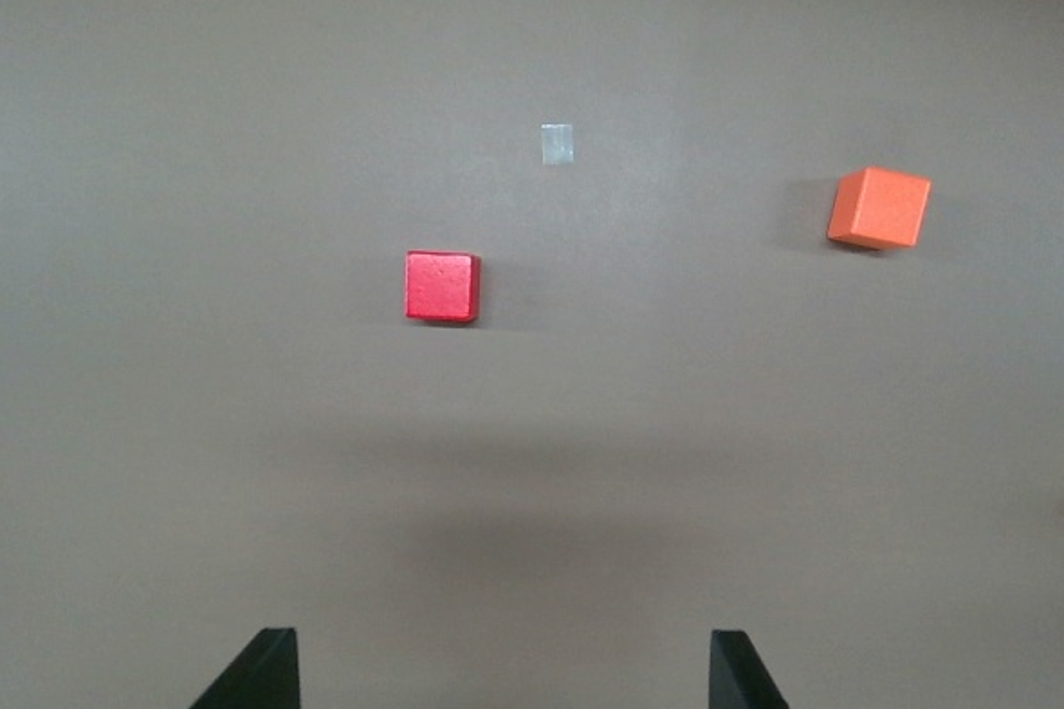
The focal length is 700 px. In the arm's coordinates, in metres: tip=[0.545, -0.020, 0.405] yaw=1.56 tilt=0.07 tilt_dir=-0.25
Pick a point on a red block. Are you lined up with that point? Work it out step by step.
Red block: at (442, 282)
Going straight down, the gripper lands at: (546, 377)
Error right in the image ≈ -0.074 m
Error up in the image ≈ 0.079 m
Image right, in the arm's axes = (cos(yaw), sin(yaw)) = (cos(1.56), sin(1.56)) = (0.011, 1.000)
Image up, in the arm's axes = (-sin(yaw), cos(yaw)) = (-1.000, 0.011)
Move = error right · image right + error up · image up = -0.074 · (0.011, 1.000) + 0.079 · (-1.000, 0.011) = (-0.080, -0.073) m
Goal = tip + move = (0.545, -0.020) + (-0.080, -0.073) = (0.465, -0.093) m
Distance to move = √((-0.080)² + (-0.073)²) = 0.108 m
Lined up (within 0.02 m)? 0.108 ≥ 0.02, so no
